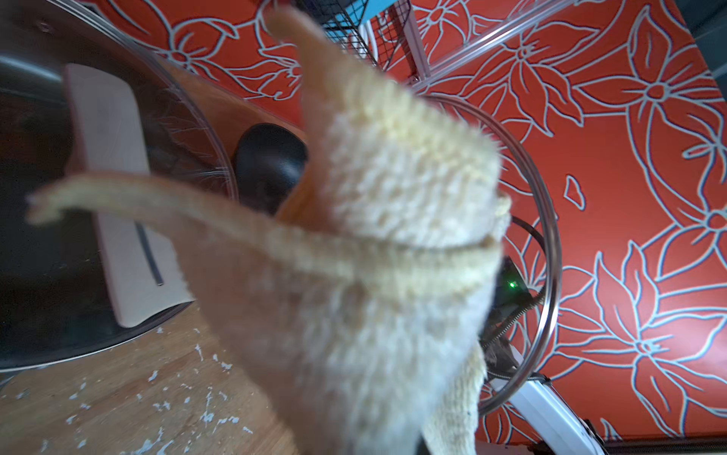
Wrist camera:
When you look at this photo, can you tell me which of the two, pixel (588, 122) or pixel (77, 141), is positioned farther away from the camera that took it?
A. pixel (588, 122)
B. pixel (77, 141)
A
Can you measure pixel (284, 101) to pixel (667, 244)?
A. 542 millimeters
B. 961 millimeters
B
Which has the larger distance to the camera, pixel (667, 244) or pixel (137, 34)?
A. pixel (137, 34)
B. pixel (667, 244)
B
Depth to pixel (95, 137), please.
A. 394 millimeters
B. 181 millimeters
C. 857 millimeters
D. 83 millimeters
B
